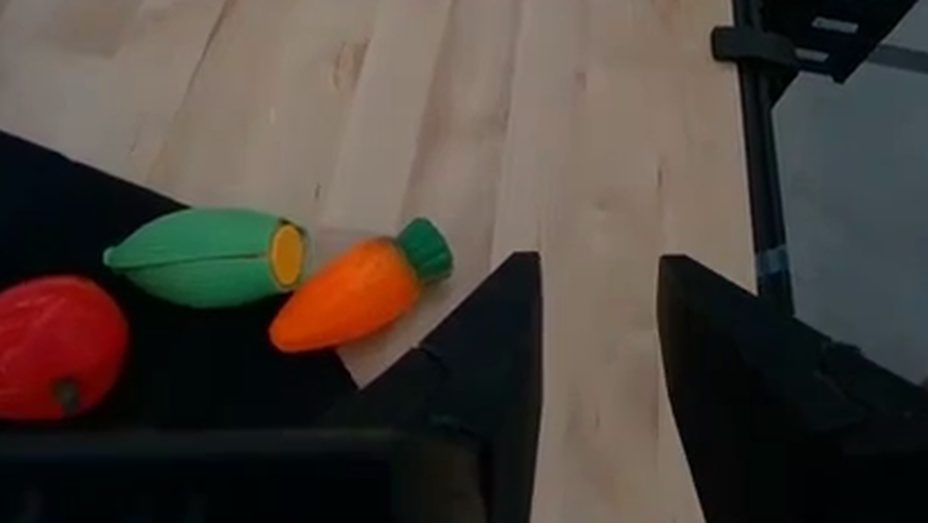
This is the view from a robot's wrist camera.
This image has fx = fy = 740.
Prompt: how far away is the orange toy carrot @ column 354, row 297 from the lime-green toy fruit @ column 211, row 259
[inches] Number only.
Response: 2.5

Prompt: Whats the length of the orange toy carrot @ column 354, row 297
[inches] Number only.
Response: 3.6

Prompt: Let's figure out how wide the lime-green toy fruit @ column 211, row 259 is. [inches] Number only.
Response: 1.7

